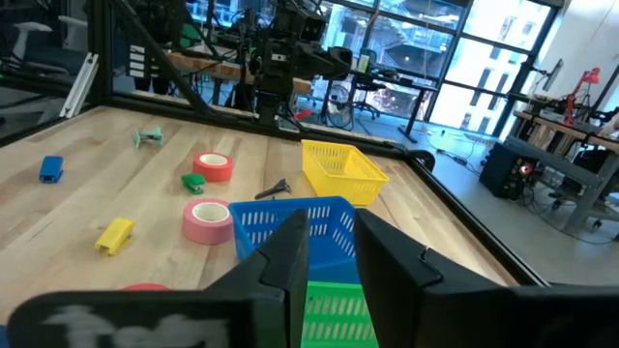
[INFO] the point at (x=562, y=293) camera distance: 4 cm
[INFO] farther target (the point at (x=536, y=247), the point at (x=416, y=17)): the point at (x=416, y=17)
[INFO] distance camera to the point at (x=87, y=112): 63 cm
